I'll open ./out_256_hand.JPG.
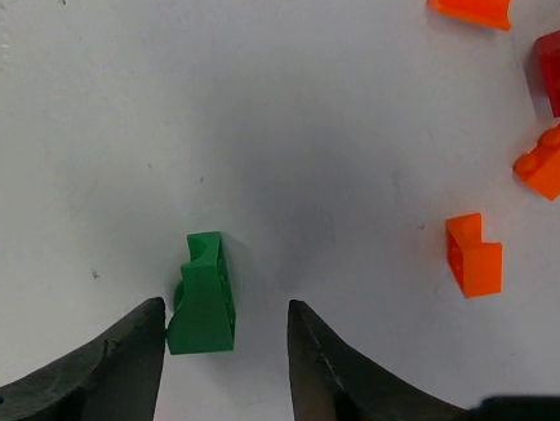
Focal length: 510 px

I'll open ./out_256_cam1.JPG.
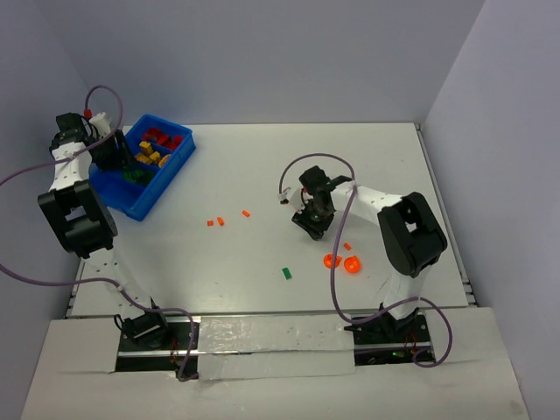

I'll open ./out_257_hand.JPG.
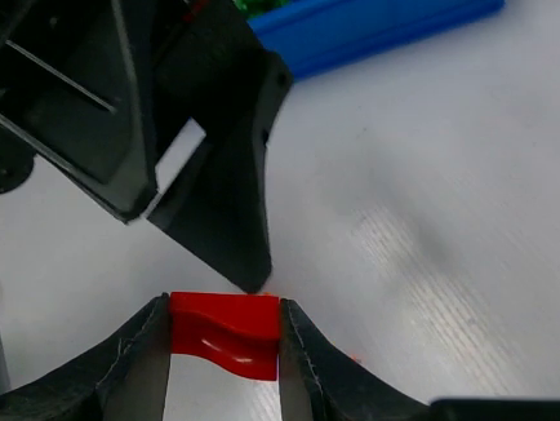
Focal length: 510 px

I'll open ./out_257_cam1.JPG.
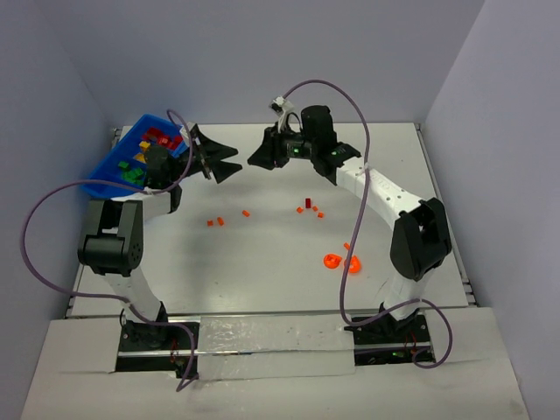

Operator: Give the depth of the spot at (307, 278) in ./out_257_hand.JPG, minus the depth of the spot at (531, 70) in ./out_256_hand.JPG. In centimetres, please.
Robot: 29.6
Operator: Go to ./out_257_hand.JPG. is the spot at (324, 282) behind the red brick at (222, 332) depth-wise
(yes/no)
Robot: yes
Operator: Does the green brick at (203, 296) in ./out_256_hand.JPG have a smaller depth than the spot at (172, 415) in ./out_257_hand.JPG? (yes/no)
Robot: yes
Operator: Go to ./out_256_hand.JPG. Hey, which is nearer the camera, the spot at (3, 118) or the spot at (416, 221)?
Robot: spot at (3, 118)
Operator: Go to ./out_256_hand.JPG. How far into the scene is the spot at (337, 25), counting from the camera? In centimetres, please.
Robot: 11.5
